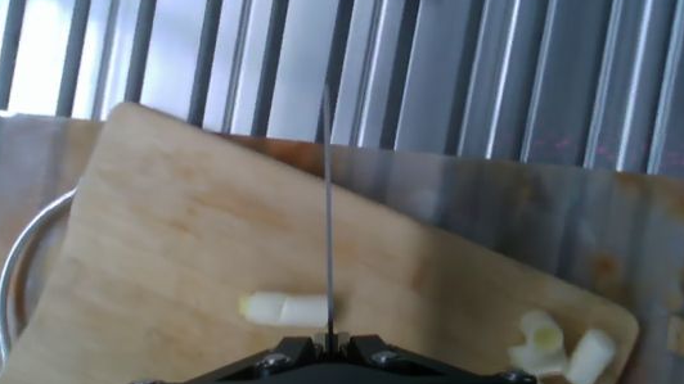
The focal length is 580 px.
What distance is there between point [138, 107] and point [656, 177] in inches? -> 12
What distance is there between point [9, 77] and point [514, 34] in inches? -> 12
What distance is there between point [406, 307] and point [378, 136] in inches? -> 4
